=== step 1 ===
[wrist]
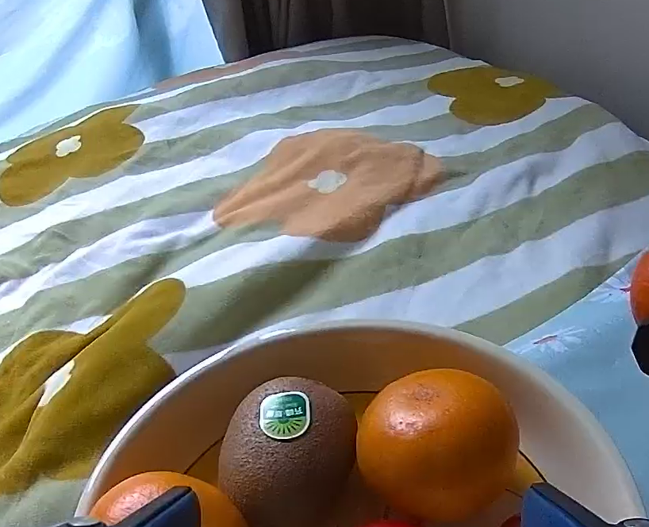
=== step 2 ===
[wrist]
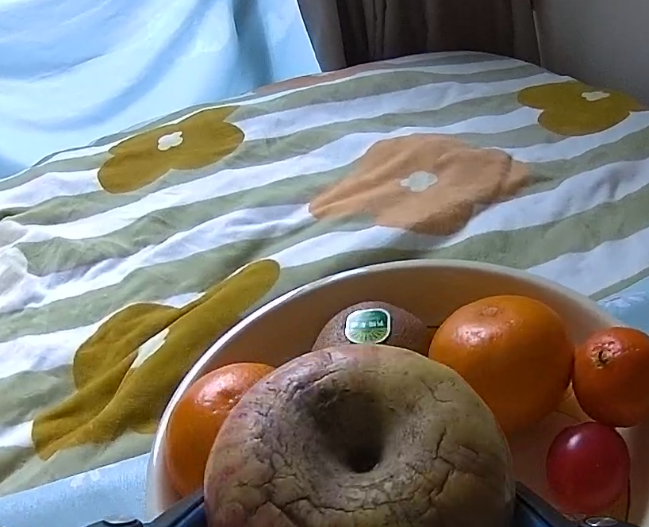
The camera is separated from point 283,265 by 634 mm.
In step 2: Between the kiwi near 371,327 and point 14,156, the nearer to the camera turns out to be the kiwi near 371,327.
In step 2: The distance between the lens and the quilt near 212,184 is 874 mm.
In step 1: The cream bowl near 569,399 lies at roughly 205 mm from the camera.
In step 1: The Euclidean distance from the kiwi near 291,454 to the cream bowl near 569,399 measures 106 mm.
